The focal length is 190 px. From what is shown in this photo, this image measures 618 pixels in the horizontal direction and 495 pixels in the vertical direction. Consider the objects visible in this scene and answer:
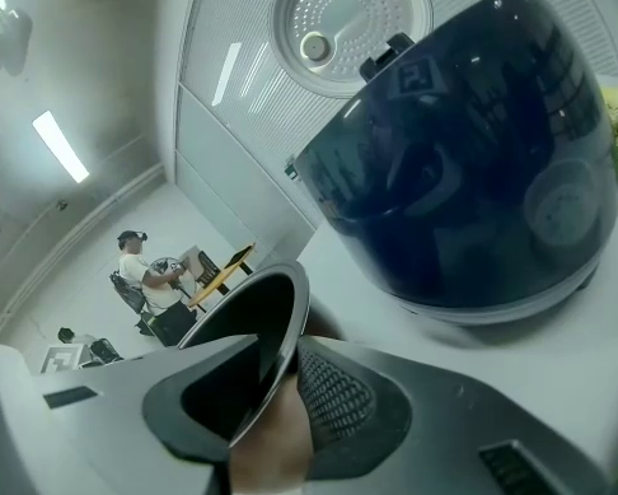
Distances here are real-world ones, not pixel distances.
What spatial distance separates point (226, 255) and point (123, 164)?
7.919 ft

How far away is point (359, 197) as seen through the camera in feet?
0.386

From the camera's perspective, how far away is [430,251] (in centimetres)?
10.9

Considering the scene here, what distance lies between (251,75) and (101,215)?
11.066 feet

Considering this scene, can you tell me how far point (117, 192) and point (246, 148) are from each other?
2716mm

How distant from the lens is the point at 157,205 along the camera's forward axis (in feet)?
9.049

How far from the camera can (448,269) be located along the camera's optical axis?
4.22 inches

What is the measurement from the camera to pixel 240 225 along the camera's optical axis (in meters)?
2.574

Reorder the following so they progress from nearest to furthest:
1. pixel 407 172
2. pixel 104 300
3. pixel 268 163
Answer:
pixel 407 172
pixel 268 163
pixel 104 300

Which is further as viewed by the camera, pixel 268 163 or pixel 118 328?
pixel 118 328

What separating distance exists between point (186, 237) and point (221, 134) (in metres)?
2.226

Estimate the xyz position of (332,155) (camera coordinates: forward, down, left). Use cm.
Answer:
(11.0, -5.5, -1.5)

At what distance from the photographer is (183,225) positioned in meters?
2.962

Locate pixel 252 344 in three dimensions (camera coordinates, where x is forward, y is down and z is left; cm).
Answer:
(8.7, 4.8, 2.7)

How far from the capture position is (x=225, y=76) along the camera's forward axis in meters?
1.008

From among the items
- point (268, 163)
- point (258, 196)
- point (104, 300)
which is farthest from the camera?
point (104, 300)

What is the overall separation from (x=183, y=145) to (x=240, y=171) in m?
1.051

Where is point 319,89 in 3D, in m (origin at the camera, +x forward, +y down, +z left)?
(0.280, -0.273, -0.028)

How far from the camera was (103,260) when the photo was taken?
218.8 cm

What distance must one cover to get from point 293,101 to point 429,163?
1.238 m

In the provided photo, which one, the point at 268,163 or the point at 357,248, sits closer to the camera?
the point at 357,248

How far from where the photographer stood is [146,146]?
7.292 ft

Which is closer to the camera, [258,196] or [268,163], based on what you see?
[268,163]
